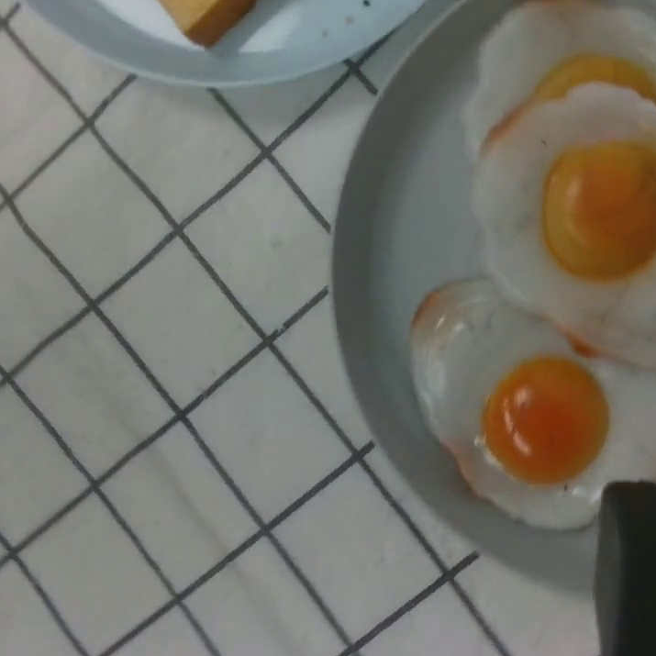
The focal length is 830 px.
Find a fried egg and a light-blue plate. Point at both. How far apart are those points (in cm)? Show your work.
Fried egg: at (553, 421), depth: about 26.4 cm
Light-blue plate: at (296, 33), depth: about 28.4 cm
Difference in the image plane: about 15.5 cm
Depth difference = 28.4 - 26.4 = 2.0 cm
Distance = sqrt(difference in the image plane^2 + depth difference^2) = sqrt(15.5^2 + 2.0^2) = 15.6 cm
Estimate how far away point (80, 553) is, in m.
0.299
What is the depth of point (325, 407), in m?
0.285
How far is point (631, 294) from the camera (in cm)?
26.5
